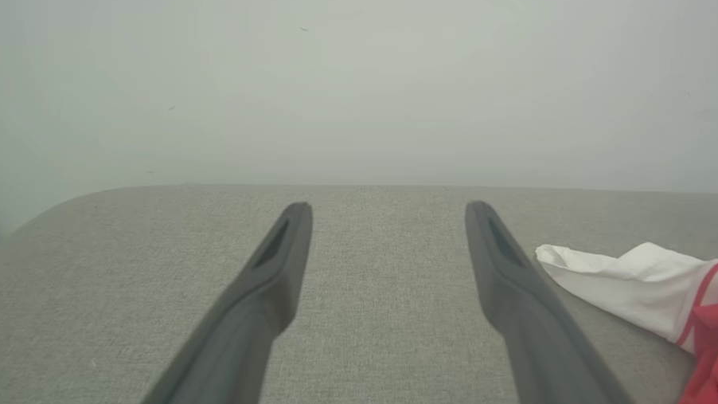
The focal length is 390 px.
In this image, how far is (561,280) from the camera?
0.300m

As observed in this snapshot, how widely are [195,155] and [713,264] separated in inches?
25.45

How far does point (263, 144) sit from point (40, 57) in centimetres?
32.9

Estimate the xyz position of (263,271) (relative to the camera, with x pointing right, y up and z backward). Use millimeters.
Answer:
(-19, -14, -82)

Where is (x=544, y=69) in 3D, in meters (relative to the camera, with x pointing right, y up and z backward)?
(0.273, 0.196, -0.539)

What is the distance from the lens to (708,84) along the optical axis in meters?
0.533

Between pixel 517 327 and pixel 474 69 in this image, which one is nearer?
pixel 517 327

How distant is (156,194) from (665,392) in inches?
20.16

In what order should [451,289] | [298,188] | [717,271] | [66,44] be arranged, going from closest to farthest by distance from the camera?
[717,271], [451,289], [298,188], [66,44]

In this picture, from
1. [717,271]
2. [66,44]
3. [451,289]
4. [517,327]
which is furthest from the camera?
[66,44]

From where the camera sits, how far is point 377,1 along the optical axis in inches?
20.15

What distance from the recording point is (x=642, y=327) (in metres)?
0.256

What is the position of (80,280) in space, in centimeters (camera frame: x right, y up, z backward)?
(-22.4, -6.3, -33.3)

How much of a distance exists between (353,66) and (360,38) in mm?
39

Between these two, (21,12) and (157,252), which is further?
(21,12)

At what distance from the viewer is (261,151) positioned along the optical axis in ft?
2.057

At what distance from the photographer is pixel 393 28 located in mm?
526

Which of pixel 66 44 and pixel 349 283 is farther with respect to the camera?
pixel 66 44

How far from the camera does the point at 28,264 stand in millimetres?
362

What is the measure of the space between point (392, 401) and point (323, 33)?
47.0 centimetres

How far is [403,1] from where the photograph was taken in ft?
1.671

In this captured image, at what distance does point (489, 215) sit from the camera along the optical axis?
0.092m

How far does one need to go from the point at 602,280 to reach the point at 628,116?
0.435 meters
